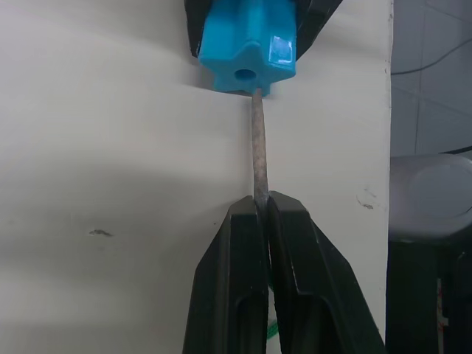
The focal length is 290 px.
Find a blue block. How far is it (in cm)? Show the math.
Location: (248, 48)
Edges: (200, 47), (295, 47)
Apparent size = 295 − 200 = 95 px
Physical size ≈ 3.2 cm
Distance from the camera = focal length × physical size / apparent size = 290 × 3.2 / 95 = 9.8 cm
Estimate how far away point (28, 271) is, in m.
0.090
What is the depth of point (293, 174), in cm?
11.3
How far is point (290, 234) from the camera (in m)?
0.070
